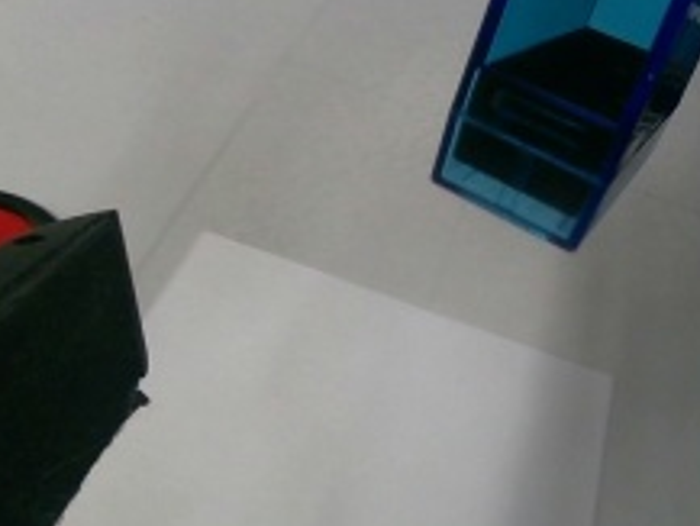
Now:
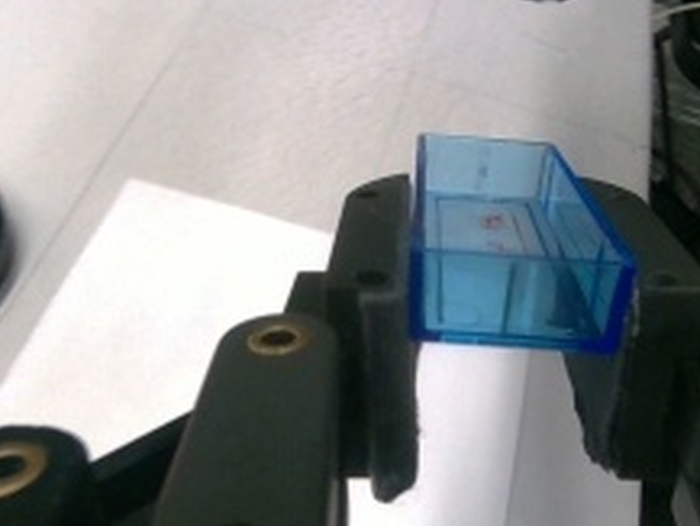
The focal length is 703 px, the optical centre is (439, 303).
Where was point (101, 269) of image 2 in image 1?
[169, 326]
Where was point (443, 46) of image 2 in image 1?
hidden
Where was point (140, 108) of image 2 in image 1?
[217, 158]
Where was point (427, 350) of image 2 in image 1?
[499, 433]
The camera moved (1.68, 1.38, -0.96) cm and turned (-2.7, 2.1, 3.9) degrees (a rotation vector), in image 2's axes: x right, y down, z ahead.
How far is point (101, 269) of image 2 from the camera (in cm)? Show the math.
Match in image 1: (169, 326)
Lens distortion: small
Without the rotation = (169, 326) rotated by (2.7, -2.1, -3.9) degrees = (140, 312)
Shift in y = 312 - 269 = 43 px
Pixels from centre = 312 - 303 = 9 px
Depth = (focal length * move down - pixels from centre * move ahead) / shift = (703 * 1.38 - 9 * (-0.96)) / 43 = (970.14 - (-8.64)) / 43 = 978.78 / 43 = 22.8 cm
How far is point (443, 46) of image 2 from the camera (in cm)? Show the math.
Match in image 1: hidden, so can't triangulate
Depth by eye ≈ 31.2 cm
